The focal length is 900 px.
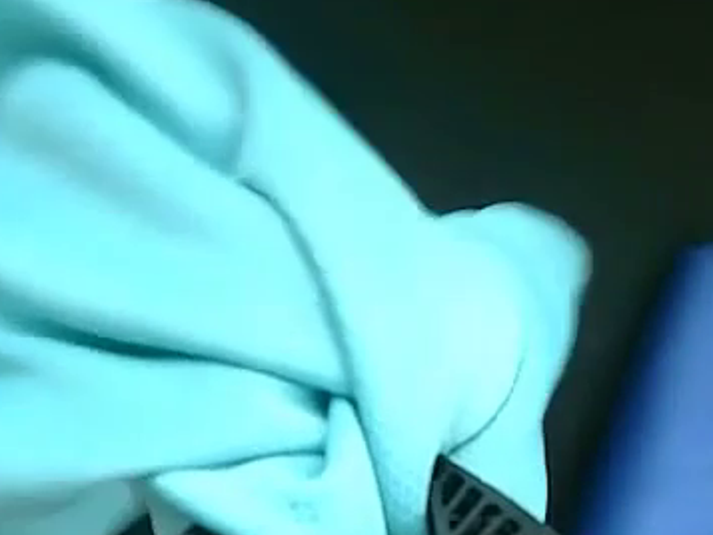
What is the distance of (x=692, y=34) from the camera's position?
332 mm

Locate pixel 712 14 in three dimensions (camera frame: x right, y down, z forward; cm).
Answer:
(13.0, -9.3, 33.4)

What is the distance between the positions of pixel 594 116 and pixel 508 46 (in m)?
0.04

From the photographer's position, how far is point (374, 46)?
319 mm

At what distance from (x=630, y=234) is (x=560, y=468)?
86mm

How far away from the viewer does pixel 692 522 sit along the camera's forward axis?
30.0cm

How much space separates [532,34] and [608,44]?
2.8 cm

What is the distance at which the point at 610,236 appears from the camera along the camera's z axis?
31.7 cm

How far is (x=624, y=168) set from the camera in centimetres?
32.1

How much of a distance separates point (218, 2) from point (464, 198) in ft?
0.34

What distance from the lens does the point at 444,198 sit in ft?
1.03

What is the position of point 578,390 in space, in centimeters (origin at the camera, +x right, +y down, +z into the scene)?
(7.6, 4.2, 30.7)

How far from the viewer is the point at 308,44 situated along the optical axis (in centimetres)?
31.6

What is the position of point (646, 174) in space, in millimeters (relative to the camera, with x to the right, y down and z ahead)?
(103, -33, 322)

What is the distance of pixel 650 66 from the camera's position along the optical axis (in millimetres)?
328

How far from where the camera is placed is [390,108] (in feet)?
1.03
